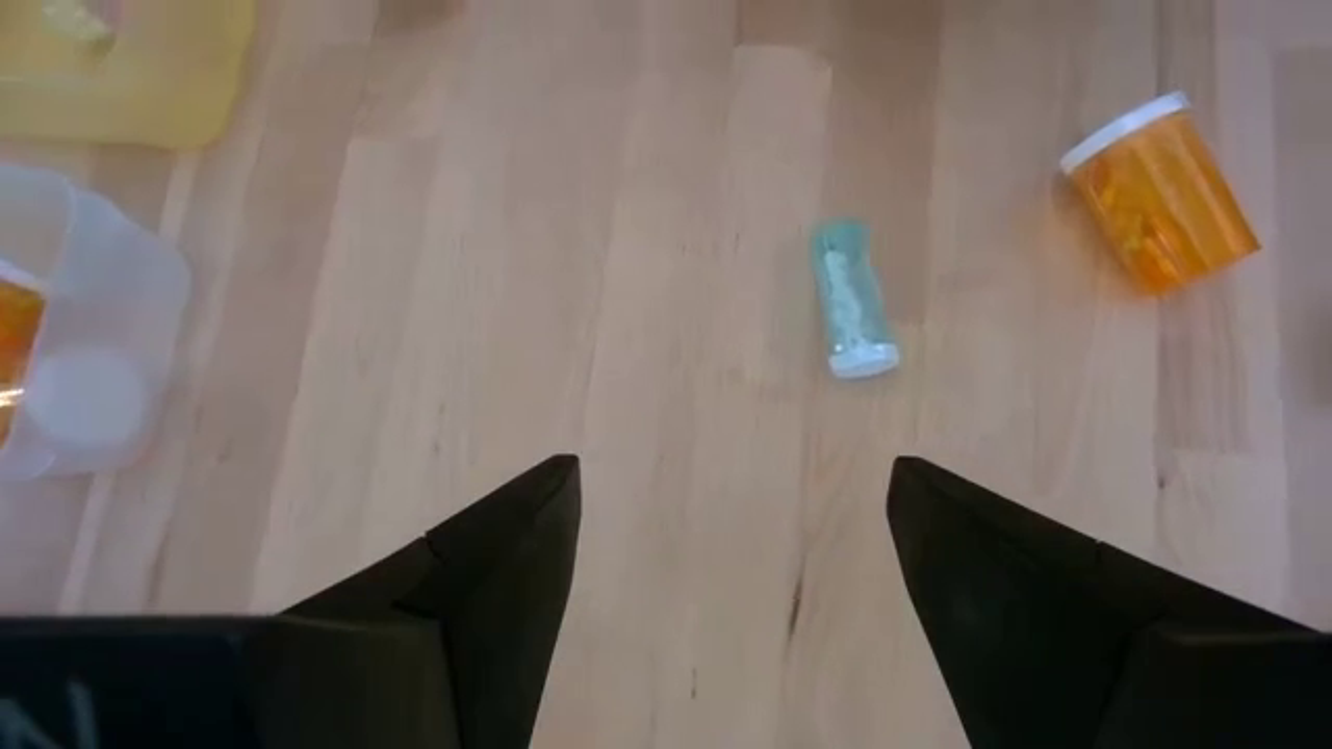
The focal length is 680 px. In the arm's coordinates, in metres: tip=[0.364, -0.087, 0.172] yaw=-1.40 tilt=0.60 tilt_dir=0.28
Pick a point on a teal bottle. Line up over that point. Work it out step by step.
Teal bottle: at (852, 302)
Where the gripper would land: (732, 533)
Error right in the image ≈ 0.051 m
Error up in the image ≈ 0.092 m
Image right, in the arm's axes = (cos(yaw), sin(yaw)) = (cos(-1.40), sin(-1.40)) = (0.170, -0.985)
Image up, in the arm's axes = (-sin(yaw), cos(yaw)) = (0.985, 0.170)
Move = error right · image right + error up · image up = 0.051 · (0.170, -0.985) + 0.092 · (0.985, 0.170) = (0.099, -0.035) m
Goal = tip + move = (0.364, -0.087) + (0.099, -0.035) = (0.463, -0.122) m
Distance to move = √(0.099² + (-0.035)²) = 0.105 m
Lined up already (within 0.02 m)? 0.105 ≥ 0.02, so no
